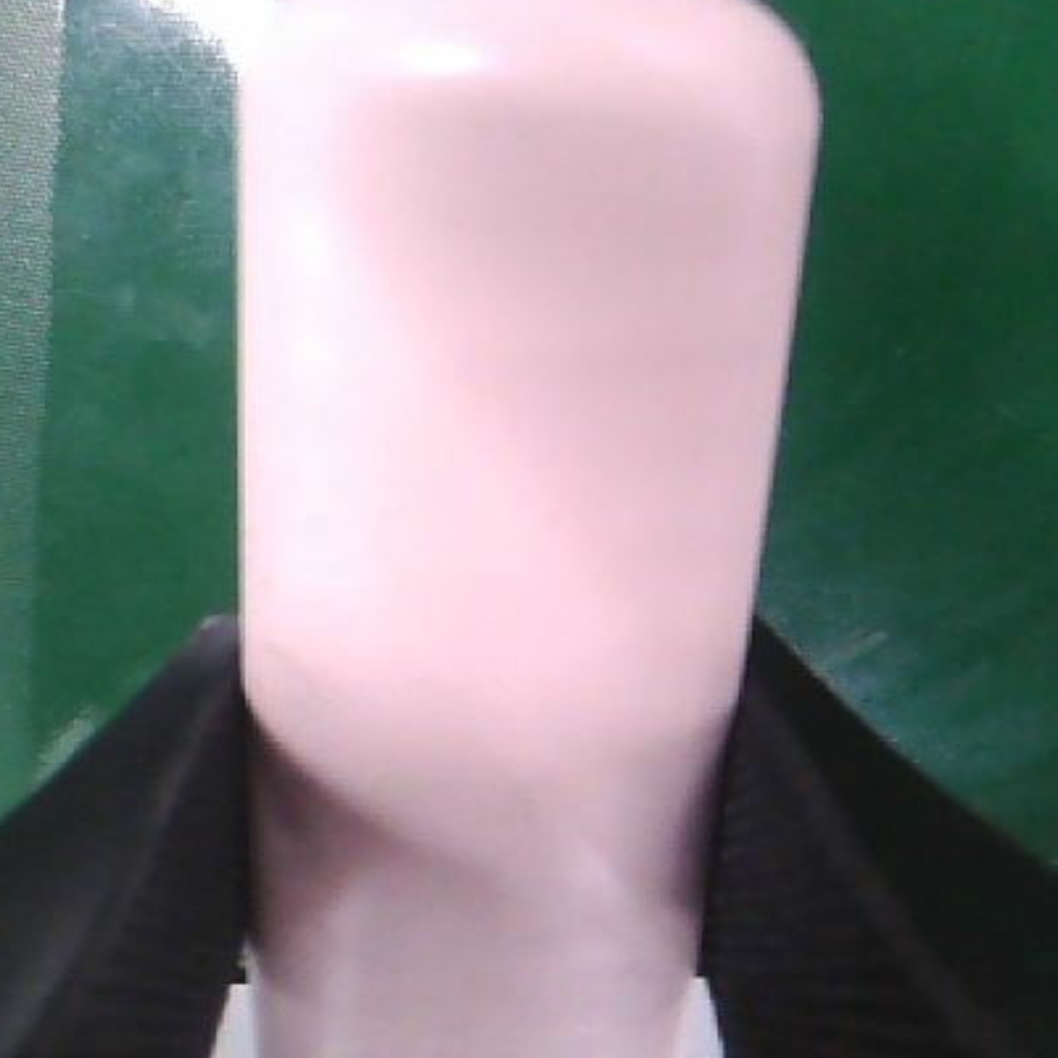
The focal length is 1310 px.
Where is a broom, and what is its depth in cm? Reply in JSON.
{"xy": [515, 370], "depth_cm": 8.3}
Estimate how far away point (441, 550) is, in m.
0.088
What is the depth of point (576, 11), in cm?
8.0
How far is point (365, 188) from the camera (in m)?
0.081
